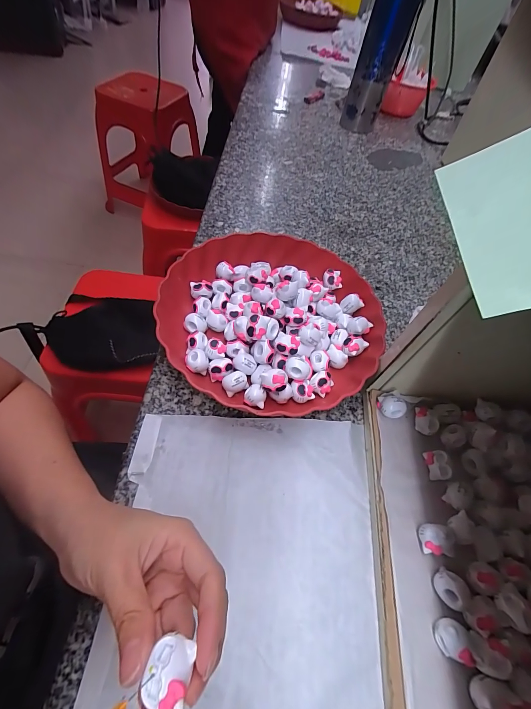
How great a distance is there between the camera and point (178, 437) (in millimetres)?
298

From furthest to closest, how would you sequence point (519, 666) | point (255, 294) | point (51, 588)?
point (255, 294) → point (51, 588) → point (519, 666)

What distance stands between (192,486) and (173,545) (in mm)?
88

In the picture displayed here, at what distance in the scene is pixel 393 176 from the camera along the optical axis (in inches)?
28.32

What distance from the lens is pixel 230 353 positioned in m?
0.34

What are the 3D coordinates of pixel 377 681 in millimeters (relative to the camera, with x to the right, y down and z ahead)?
(80, 235, 227)

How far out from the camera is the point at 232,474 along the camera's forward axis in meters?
0.28

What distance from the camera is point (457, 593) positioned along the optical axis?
0.24 metres

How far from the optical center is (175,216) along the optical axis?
94.0cm

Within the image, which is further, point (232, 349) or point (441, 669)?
point (232, 349)

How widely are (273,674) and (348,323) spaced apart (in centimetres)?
31.7

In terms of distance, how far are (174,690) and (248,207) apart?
57.1cm

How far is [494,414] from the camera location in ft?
1.02

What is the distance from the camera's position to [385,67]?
2.738 feet

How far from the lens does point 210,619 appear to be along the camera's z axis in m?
0.15

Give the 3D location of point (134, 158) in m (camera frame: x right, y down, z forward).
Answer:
(-0.910, -1.360, 2.188)

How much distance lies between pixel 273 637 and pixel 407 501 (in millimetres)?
153

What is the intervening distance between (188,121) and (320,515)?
226.8 cm

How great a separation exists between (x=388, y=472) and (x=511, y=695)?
15.3cm

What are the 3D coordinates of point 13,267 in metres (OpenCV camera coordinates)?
(-1.214, -0.420, 1.521)

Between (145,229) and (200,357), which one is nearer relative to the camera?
(200,357)

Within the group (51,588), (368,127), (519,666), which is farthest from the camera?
(368,127)

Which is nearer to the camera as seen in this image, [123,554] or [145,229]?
[123,554]
